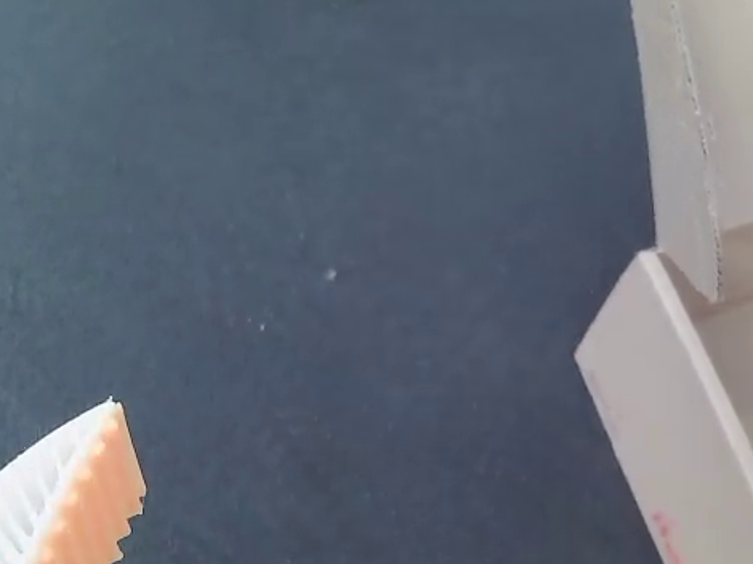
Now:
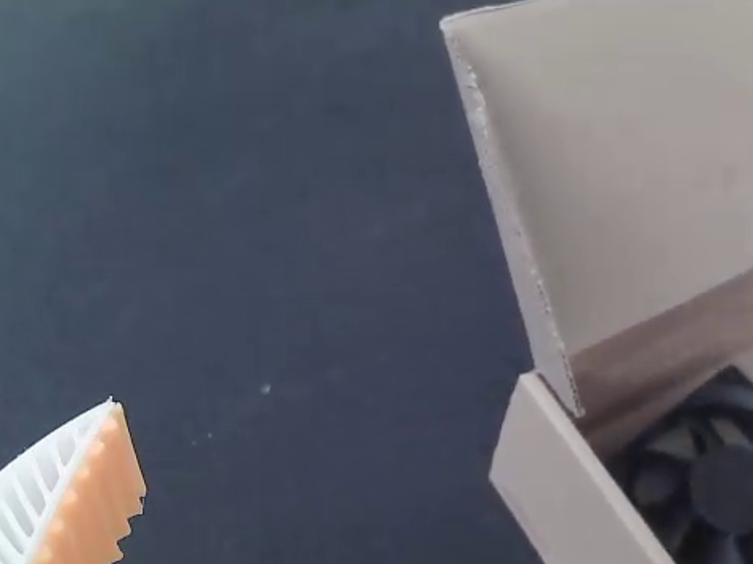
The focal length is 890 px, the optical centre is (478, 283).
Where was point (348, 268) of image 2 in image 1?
[432, 126]
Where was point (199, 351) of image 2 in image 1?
[254, 216]
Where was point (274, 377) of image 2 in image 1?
[342, 250]
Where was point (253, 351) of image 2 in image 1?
[319, 218]
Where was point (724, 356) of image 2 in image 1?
out of view
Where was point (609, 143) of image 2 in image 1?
out of view
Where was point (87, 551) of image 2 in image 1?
on the gripper
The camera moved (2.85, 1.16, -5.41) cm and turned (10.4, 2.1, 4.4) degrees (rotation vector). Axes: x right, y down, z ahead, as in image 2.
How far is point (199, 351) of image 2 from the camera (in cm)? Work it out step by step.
Match in image 1: (254, 216)
Lens distortion: too large to triangulate
Depth: about 39.8 cm
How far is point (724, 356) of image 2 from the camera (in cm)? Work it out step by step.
Match in image 1: out of view, so can't triangulate
Depth: about 43.0 cm
